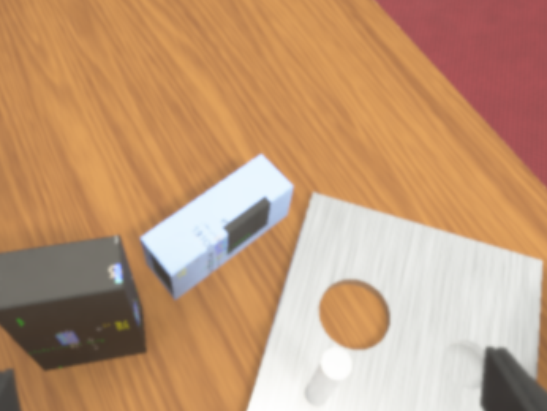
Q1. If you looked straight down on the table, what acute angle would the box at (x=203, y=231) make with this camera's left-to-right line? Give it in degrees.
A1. 41

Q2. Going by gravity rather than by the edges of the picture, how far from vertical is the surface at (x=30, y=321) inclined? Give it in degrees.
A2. 0

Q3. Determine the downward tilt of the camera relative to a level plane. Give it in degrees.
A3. 62

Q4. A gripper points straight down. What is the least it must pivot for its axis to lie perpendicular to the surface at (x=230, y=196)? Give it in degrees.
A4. 0

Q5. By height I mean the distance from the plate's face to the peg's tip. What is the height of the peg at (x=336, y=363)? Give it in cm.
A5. 6

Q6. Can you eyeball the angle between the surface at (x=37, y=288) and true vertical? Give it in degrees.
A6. 90

